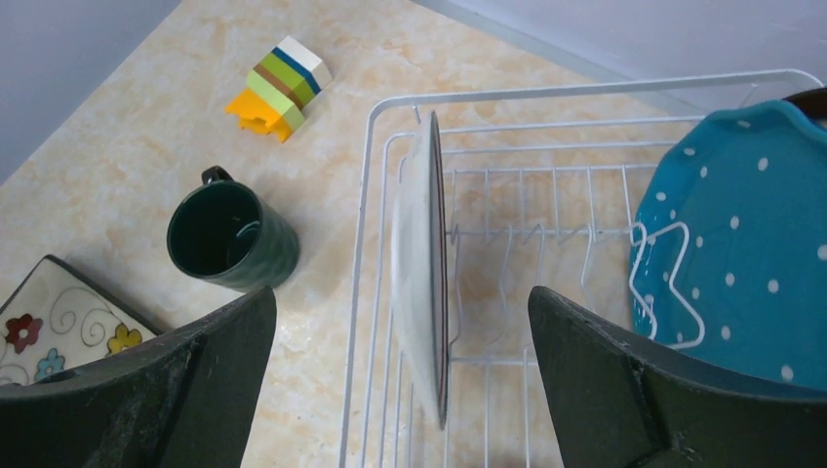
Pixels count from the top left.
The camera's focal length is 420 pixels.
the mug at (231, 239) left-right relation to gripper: Left
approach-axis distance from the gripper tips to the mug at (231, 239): 19.3 cm
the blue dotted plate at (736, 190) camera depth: 25.8 cm
